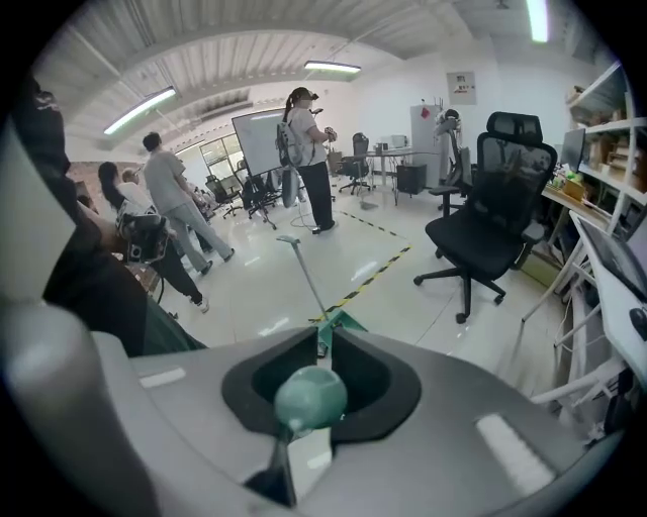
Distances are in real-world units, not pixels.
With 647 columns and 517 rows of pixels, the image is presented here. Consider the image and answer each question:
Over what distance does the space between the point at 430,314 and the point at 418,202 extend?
1907mm

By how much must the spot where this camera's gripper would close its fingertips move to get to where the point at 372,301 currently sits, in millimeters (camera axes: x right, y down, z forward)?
(318, 260, 912)

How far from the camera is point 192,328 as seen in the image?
1.08 m

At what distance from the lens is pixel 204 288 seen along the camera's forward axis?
1518 millimetres

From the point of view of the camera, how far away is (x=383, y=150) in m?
2.12

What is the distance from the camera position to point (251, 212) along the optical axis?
3160mm

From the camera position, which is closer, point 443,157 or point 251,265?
point 251,265

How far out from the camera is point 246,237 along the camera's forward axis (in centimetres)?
232.3

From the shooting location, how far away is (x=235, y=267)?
1728mm

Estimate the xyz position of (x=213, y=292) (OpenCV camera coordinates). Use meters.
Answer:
(-1.245, 0.393, 1.428)

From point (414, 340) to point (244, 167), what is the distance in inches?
135.15

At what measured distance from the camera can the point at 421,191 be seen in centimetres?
242.9

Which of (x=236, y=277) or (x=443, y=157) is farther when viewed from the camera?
(x=443, y=157)

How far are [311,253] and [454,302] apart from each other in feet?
4.32

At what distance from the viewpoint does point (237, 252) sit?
199.0 cm

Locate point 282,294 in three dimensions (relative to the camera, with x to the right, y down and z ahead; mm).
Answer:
(-379, 319, 1238)

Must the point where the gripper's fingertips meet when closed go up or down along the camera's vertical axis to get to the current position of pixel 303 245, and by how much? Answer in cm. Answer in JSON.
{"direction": "up", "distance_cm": 17.6}

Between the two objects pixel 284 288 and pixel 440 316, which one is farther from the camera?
pixel 284 288

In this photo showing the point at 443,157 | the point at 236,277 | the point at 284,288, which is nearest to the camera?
the point at 284,288

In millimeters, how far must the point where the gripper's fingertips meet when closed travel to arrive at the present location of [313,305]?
1039

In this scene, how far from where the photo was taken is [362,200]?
93.32 inches

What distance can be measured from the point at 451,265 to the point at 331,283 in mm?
1032

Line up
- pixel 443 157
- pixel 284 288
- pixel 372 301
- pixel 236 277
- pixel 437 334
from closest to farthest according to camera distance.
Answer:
pixel 437 334, pixel 372 301, pixel 284 288, pixel 236 277, pixel 443 157

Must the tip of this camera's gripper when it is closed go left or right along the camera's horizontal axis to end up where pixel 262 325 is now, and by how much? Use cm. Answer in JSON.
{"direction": "left", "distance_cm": 47.6}

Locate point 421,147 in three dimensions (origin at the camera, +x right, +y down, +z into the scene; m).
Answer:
(1.654, -1.929, 2.130)

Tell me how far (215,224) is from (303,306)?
155.13 inches

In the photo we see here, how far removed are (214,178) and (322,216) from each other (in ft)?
12.21
